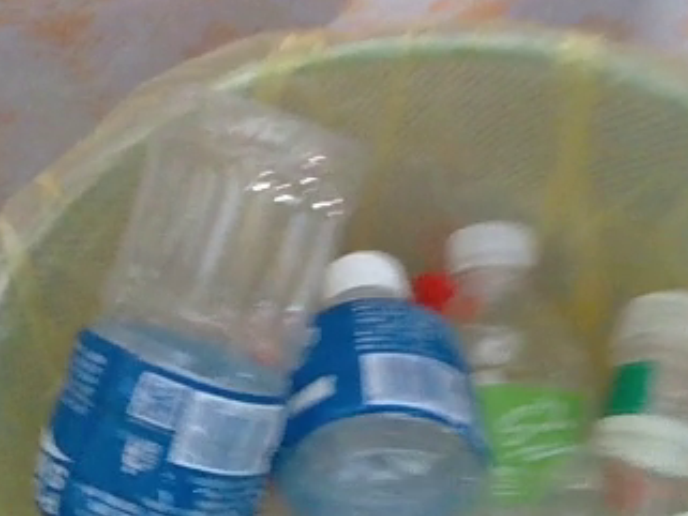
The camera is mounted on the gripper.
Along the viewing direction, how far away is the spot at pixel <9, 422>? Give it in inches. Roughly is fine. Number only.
9
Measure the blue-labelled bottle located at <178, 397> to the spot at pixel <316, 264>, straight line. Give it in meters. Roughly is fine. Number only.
0.05
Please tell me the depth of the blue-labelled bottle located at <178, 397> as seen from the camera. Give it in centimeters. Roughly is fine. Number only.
22
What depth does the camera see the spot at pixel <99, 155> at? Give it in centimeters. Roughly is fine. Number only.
25
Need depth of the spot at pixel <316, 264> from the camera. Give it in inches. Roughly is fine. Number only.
9
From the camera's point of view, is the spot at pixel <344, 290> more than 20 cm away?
yes
